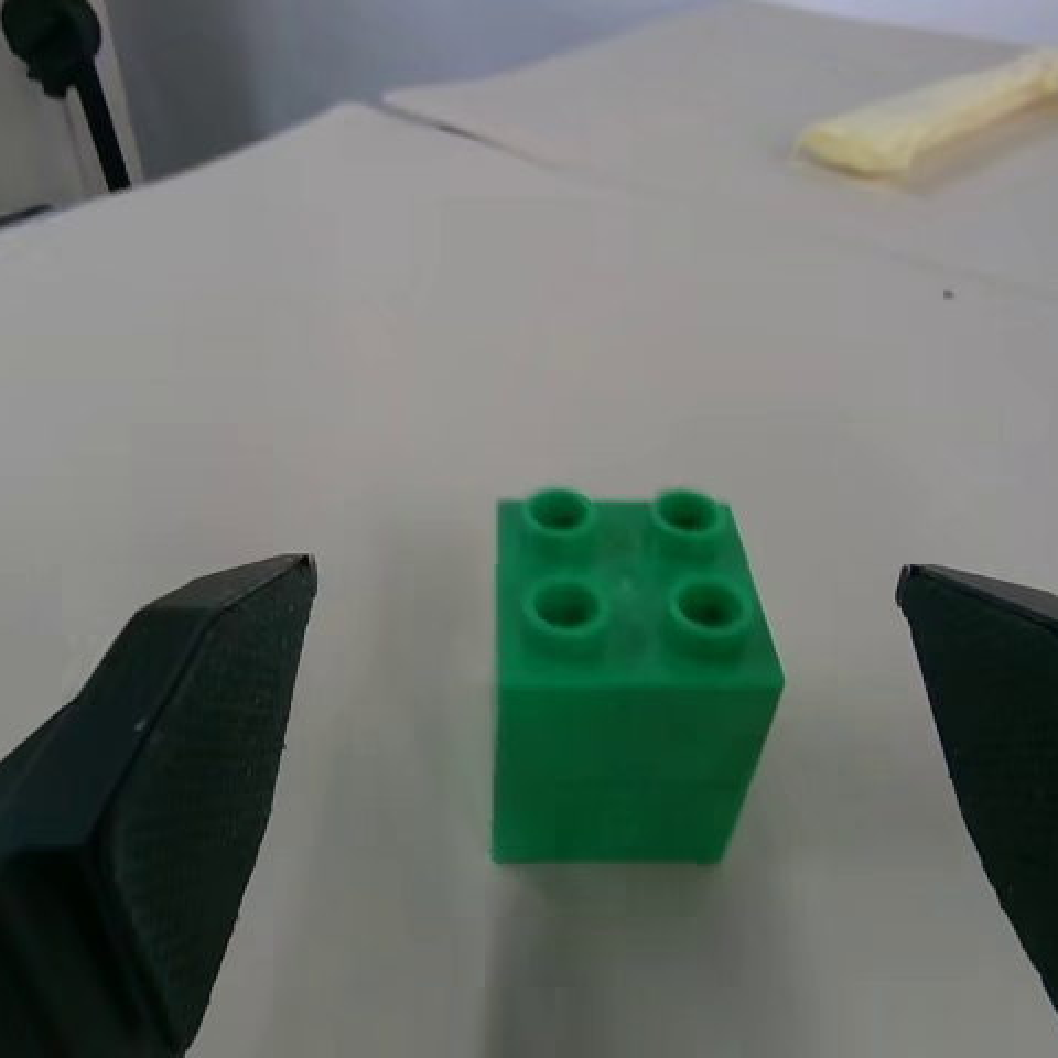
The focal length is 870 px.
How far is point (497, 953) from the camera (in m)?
0.103
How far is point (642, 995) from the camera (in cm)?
9.9
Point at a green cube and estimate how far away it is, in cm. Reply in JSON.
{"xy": [627, 675], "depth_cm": 9.3}
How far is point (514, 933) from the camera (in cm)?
10.5
